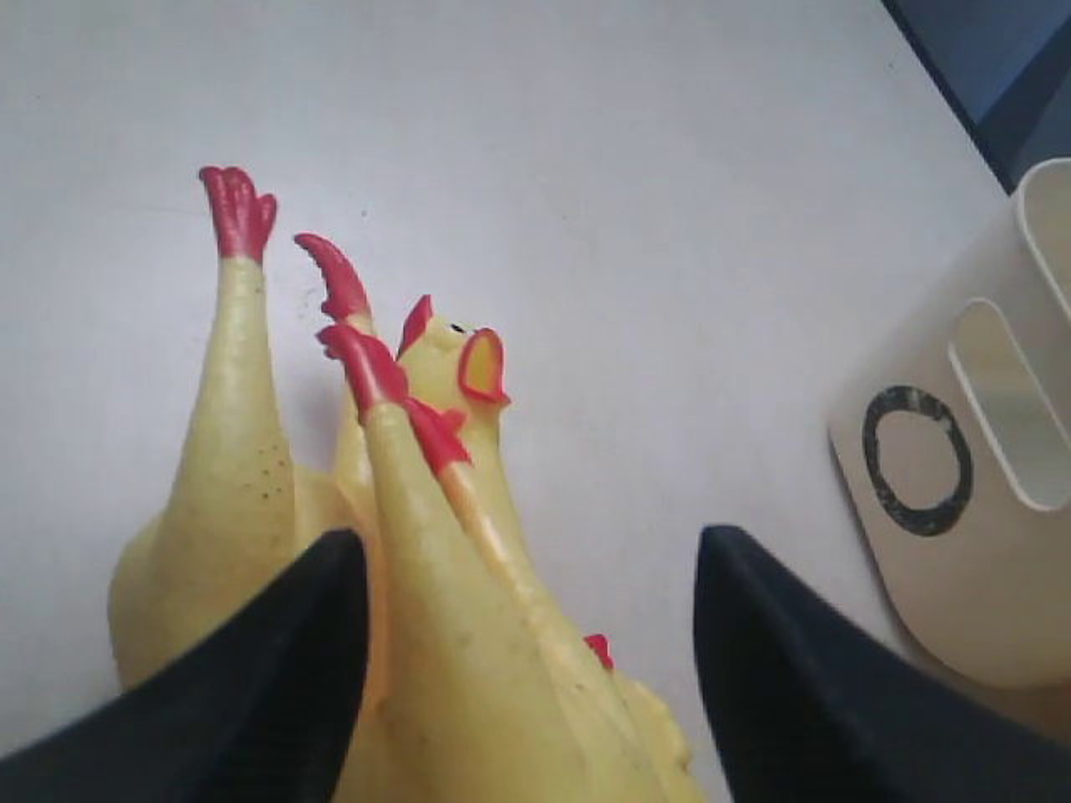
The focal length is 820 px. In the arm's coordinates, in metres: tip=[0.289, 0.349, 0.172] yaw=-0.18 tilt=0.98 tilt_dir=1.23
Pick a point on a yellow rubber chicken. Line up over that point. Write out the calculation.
Yellow rubber chicken: at (492, 703)
Going straight down, the gripper lands at: (462, 674)
Offset right in the picture ≈ 0.007 m
Offset up in the picture ≈ -0.005 m
Picture right, in the arm's axes = (cos(yaw), sin(yaw)) = (cos(-0.18), sin(-0.18)) = (0.984, -0.179)
Picture up, in the arm's axes = (-sin(yaw), cos(yaw)) = (0.179, 0.984)
Move = offset right × picture right + offset up × picture up = 0.007 × (0.984, -0.179) + (-0.005) × (0.179, 0.984) = (0.006, -0.006) m
New position = tip + move = (0.289, 0.349) + (0.006, -0.006) = (0.295, 0.343) m
Distance to move = √(0.006² + (-0.006)²) = 0.008 m
Already lined up (within 0.02 m)? 0.008 < 0.02, so yes
